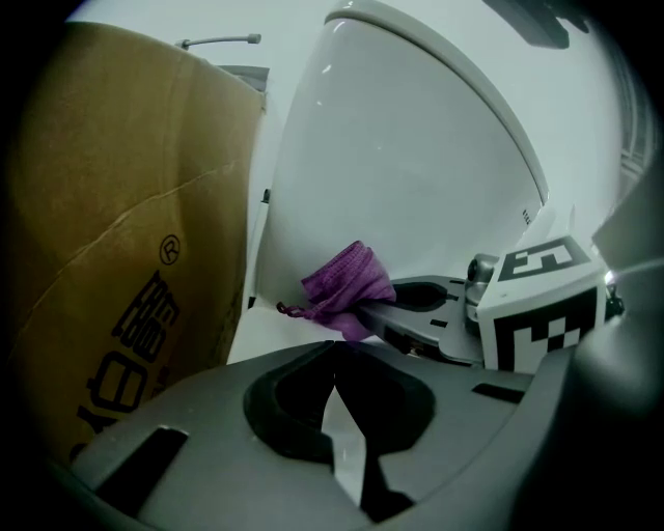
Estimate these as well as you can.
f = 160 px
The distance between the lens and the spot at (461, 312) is 9.3 cm.
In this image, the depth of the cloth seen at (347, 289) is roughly 14.2 cm.
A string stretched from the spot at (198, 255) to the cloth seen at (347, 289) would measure 21.9 cm.
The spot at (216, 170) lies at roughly 16.9 cm from the camera.
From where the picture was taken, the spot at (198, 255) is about 19.0 cm away.
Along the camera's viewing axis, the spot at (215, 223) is 21.6 cm out.
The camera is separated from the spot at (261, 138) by 24.5 cm.
